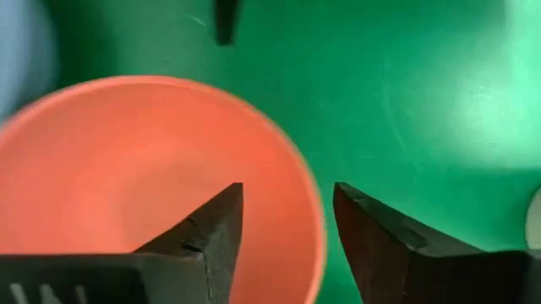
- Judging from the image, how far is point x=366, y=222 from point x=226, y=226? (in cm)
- 4.1 cm.
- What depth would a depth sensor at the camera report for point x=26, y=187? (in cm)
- 12.6 cm.
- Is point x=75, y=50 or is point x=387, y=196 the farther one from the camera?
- Point x=387, y=196.
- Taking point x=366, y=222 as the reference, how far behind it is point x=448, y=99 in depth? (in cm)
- 13.5 cm.
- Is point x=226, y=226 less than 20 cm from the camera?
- Yep.
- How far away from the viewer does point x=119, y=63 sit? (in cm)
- 17.5 cm.
